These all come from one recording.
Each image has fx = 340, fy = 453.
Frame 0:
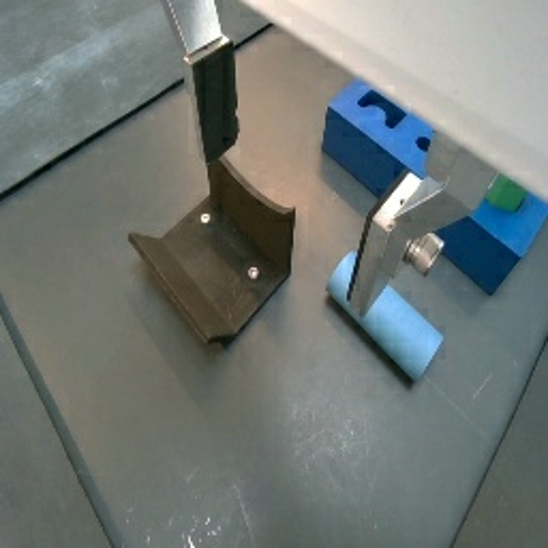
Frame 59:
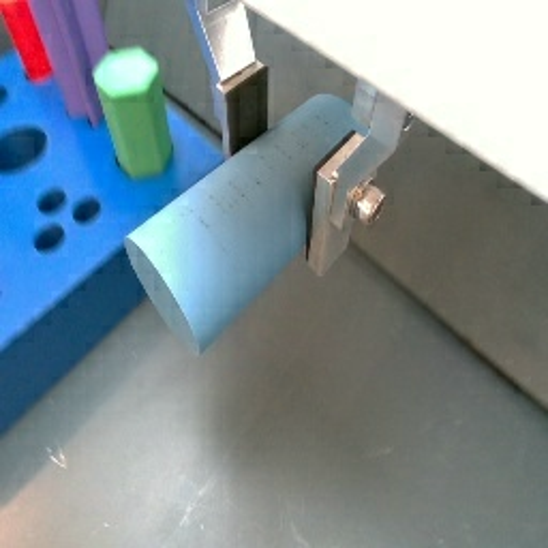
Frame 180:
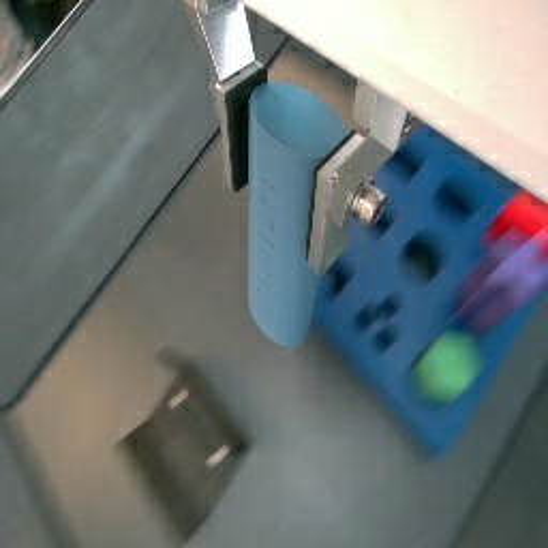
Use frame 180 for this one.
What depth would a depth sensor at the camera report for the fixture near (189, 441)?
about 41.5 centimetres

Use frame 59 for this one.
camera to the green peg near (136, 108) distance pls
about 21.2 centimetres

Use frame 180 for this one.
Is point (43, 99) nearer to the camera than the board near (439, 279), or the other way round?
the board near (439, 279)

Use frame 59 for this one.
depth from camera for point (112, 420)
about 21.3 centimetres

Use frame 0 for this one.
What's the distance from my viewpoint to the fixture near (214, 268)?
about 33.9 centimetres

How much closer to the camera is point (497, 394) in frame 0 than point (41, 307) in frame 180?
18.4 centimetres

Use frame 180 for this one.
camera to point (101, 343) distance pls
about 48.0 centimetres

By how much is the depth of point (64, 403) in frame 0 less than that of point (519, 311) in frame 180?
5.5 centimetres

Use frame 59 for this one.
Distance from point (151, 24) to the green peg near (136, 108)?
about 22.2 centimetres

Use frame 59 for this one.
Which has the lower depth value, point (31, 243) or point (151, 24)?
point (31, 243)

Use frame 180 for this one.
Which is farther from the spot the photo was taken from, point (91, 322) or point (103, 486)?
point (91, 322)

